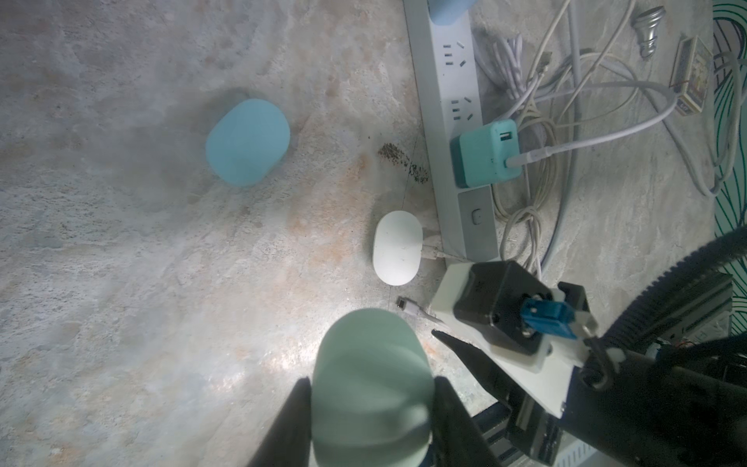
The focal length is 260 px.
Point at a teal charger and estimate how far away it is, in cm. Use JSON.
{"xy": [483, 148], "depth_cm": 19.6}
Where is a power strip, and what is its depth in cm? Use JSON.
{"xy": [439, 44], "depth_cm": 21.9}
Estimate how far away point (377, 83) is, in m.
0.232
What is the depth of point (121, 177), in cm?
17.5
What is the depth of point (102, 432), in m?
0.181
